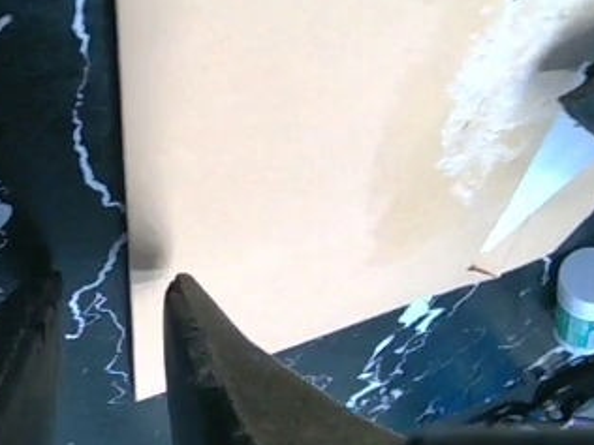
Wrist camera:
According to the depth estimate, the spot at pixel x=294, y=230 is 6.7 inches from the camera.
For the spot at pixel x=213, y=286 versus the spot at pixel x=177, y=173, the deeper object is the spot at pixel x=213, y=286.
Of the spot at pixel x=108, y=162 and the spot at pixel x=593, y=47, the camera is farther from the spot at pixel x=593, y=47.
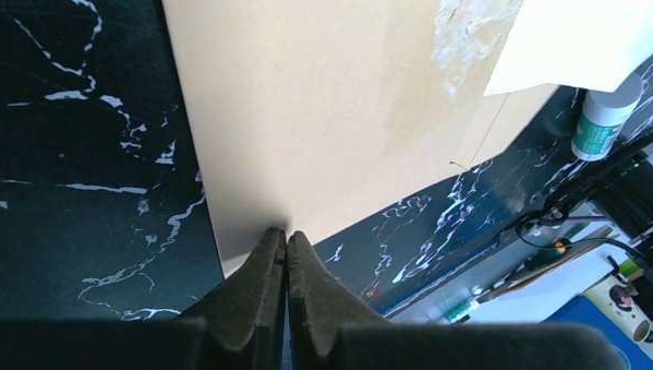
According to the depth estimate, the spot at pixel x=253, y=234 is 5.5 inches from the camera.
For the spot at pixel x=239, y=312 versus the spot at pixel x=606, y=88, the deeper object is the spot at pixel x=606, y=88.
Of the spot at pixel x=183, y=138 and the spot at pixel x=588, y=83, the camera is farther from the spot at pixel x=588, y=83.
